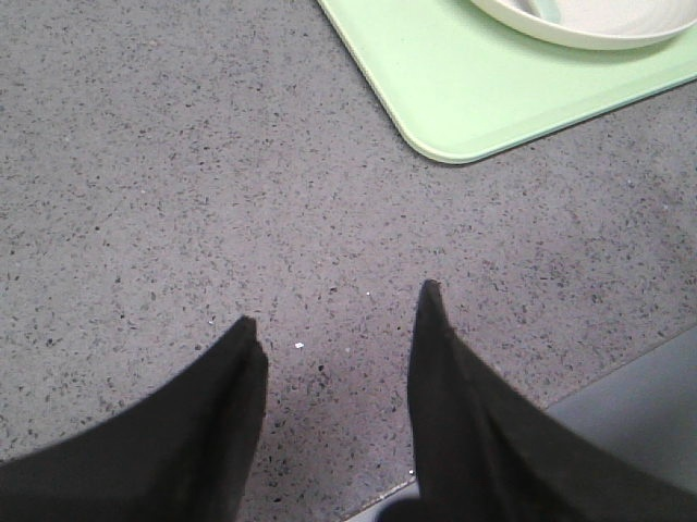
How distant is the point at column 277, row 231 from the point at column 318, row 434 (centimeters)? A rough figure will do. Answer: ~11 cm
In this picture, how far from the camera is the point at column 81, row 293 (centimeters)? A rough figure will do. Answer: ~27 cm
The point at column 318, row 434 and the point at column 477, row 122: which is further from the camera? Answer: the point at column 477, row 122
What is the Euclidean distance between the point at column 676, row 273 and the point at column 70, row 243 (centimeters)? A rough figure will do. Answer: ~33 cm
